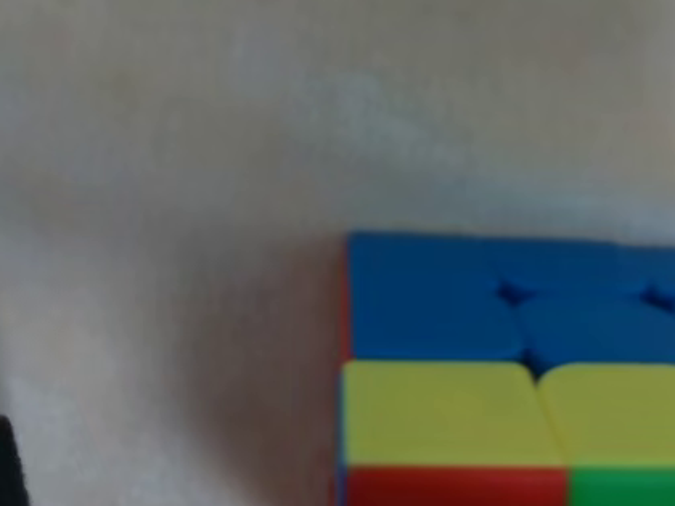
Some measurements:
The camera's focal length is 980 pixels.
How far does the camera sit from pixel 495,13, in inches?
around 4.8 in
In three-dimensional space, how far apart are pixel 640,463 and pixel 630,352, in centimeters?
around 2.1 cm
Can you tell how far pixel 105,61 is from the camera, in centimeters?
around 12.4 cm
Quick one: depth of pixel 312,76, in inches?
around 4.9 in
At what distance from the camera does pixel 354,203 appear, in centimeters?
around 13.1 cm
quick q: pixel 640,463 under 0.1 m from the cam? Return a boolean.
true
